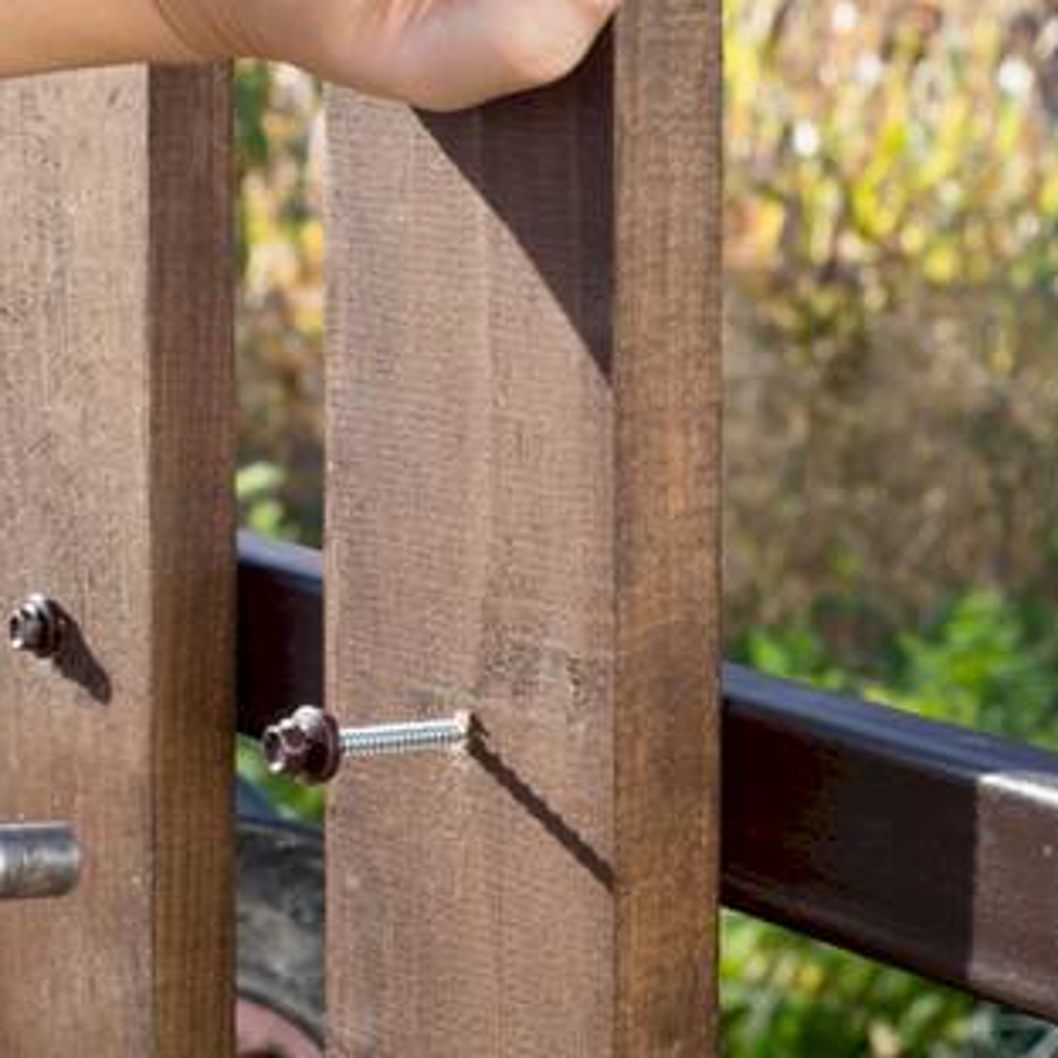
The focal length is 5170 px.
1. What's the depth of the long screw at (x=337, y=744) in this frame?
(a) 1042 mm
(b) 667 mm
(a) 1042 mm
2. Estimate the distance from the camera to the wooden post at (x=540, y=523).
(a) 1026 mm
(b) 1464 mm
(a) 1026 mm
